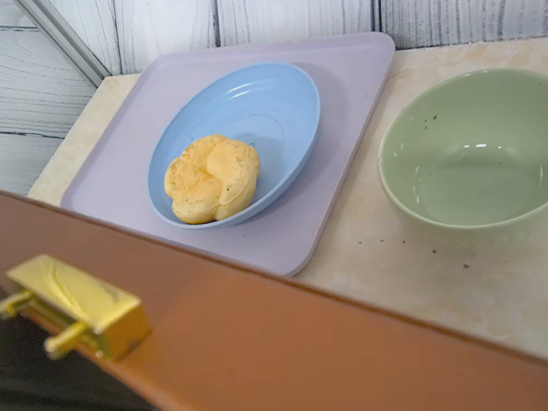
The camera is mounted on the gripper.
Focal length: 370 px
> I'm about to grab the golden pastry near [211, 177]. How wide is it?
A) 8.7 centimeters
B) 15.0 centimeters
A
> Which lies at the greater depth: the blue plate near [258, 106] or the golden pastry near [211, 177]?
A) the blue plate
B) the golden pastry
A
